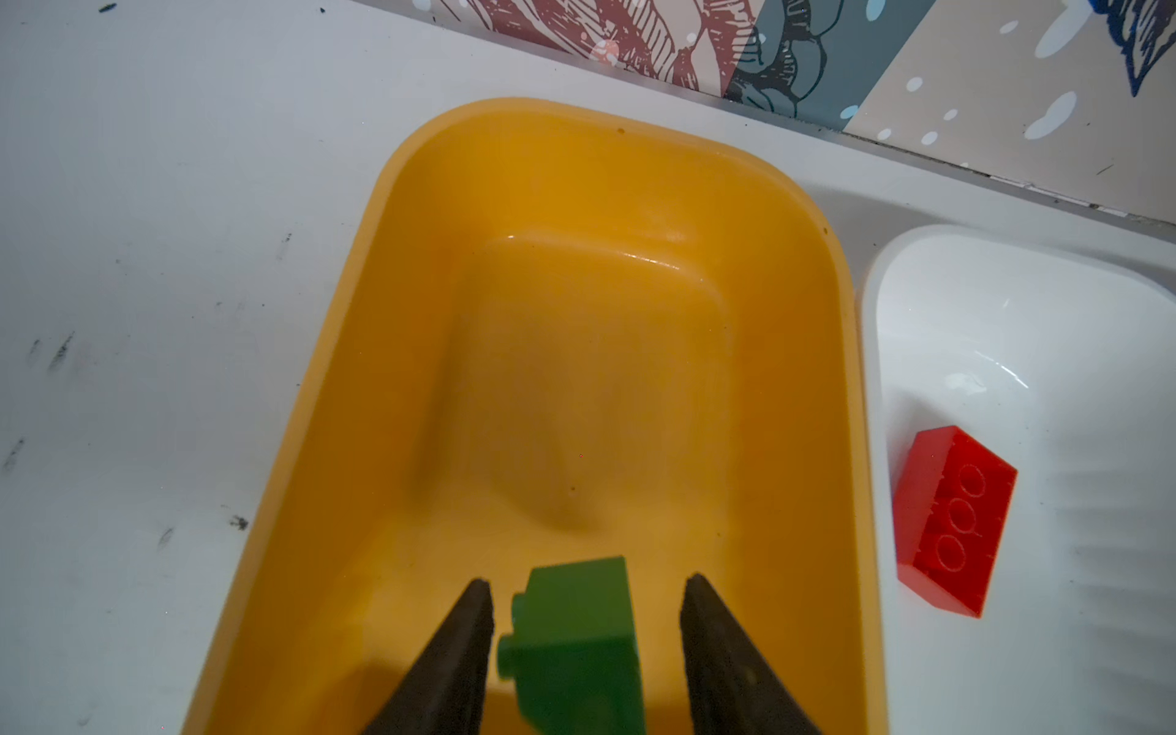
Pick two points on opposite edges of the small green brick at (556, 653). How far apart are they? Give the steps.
Actual size ≈ 3.0 cm
Edges: (497, 661), (637, 644)
Apparent size = √((637 - 497)² + (661 - 644)²) = 141 px
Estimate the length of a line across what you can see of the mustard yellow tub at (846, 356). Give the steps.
Actual size ≈ 16.7 cm
Edges: (290, 416), (864, 416)
Apparent size = 864 - 290 = 574 px
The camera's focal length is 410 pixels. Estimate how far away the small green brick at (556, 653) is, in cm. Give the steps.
Distance = focal length × actual size / apparent size = 410 × 3.0 / 141 = 8.7 cm
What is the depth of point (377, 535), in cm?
15.2
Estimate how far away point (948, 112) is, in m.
0.27
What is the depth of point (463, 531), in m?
0.16
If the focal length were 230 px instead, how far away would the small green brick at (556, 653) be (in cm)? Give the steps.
Distance = focal length × actual size / apparent size = 230 × 3.0 / 141 = 4.9 cm
